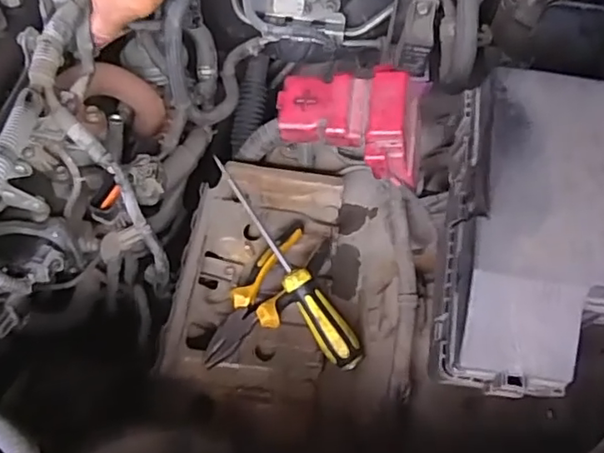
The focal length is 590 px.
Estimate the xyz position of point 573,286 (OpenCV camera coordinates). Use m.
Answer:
(0.173, 0.039, 0.371)

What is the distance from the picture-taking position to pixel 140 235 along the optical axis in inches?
21.93

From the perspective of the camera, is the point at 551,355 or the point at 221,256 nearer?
the point at 551,355

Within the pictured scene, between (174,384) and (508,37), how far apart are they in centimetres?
47.7

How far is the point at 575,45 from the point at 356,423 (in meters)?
0.38

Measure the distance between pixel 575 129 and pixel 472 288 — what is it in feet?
0.44

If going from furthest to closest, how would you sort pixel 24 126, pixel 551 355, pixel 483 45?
pixel 483 45 → pixel 24 126 → pixel 551 355

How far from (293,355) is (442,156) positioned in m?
0.25

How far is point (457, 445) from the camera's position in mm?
505

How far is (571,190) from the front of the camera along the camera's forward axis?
0.39 m

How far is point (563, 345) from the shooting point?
1.214 ft

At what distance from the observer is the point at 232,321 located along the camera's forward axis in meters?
0.57

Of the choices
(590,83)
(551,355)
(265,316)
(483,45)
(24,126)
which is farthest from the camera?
(483,45)

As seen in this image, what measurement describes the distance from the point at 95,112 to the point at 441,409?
1.421 feet

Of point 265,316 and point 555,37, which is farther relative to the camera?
point 265,316

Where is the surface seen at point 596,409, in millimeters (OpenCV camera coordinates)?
(238, 147, 468)

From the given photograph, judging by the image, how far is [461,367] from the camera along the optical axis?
0.38 meters

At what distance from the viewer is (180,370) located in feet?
1.83

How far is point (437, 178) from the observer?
60.9cm

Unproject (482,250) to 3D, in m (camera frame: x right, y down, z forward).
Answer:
(0.116, 0.015, 0.375)

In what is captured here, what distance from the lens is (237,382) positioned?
556 mm

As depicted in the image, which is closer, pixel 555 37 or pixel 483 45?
pixel 555 37

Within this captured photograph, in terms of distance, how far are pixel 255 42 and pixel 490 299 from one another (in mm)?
461
